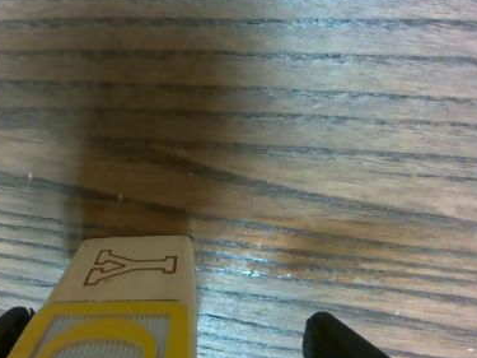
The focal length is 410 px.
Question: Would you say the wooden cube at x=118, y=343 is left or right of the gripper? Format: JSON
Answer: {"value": "left"}

